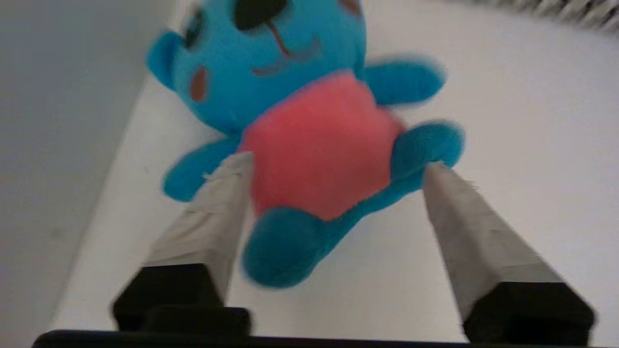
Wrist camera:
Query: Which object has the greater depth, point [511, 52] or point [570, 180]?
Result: point [511, 52]
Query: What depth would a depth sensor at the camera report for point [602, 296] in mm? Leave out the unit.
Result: 205
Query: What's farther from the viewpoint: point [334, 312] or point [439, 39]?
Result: point [439, 39]
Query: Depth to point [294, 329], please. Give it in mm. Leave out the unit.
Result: 179
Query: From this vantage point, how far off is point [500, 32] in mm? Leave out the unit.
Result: 283
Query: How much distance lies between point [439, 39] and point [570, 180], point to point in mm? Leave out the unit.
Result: 152
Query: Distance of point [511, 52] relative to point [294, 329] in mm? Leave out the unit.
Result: 289
